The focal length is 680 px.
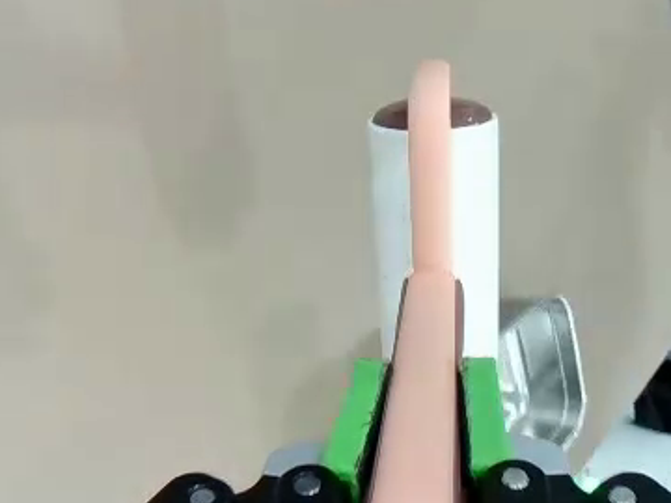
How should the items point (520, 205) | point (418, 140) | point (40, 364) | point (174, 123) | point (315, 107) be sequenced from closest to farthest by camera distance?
1. point (418, 140)
2. point (40, 364)
3. point (174, 123)
4. point (315, 107)
5. point (520, 205)

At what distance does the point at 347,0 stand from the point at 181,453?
0.935ft

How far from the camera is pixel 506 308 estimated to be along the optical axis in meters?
0.495

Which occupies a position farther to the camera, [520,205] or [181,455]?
[520,205]

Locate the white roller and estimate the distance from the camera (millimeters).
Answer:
[472,228], 200 millimeters

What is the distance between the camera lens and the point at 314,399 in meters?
0.397

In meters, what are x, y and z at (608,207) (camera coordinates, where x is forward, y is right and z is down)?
(0.640, 0.273, -0.043)

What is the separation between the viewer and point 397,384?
0.143 m

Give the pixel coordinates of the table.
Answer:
(97, 135)

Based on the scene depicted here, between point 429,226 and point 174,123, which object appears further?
point 174,123

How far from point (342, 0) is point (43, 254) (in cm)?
23.7

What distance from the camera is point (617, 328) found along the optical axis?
25.92 inches

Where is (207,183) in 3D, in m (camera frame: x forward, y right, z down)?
(0.349, -0.067, -0.035)

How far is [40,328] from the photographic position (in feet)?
0.955

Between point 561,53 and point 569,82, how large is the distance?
29 mm

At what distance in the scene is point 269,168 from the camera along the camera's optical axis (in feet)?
1.225

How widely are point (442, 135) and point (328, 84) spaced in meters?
0.232

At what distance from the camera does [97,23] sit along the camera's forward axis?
305 mm

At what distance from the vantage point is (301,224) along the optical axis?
1.277ft
